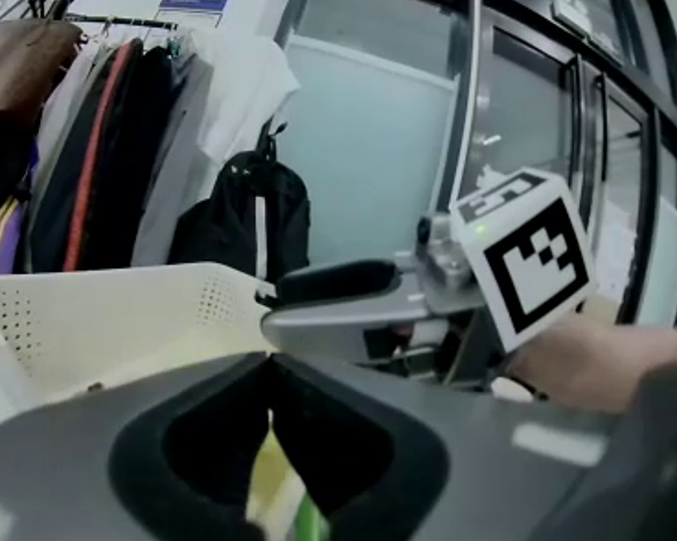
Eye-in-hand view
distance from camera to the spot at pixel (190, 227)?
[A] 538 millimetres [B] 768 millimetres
[A] 538 millimetres
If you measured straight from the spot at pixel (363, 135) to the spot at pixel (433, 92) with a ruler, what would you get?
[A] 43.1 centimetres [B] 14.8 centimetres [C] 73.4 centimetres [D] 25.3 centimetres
[A] 43.1 centimetres
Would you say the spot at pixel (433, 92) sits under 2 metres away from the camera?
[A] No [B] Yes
[B] Yes
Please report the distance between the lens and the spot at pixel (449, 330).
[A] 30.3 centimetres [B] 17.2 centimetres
[B] 17.2 centimetres
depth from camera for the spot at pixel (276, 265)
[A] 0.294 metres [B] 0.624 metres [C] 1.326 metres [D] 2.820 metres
[B] 0.624 metres
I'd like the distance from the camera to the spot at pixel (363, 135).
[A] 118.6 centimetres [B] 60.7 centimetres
[A] 118.6 centimetres
